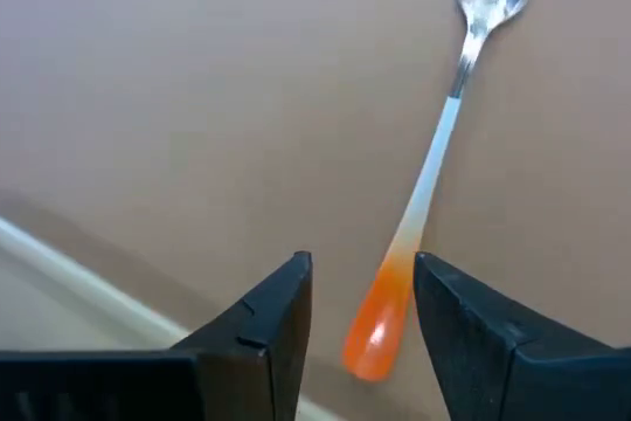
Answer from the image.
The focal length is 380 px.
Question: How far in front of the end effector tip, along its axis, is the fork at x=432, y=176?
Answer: 64mm along the approach axis.

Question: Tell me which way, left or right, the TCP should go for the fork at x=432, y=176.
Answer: I'm going with right.

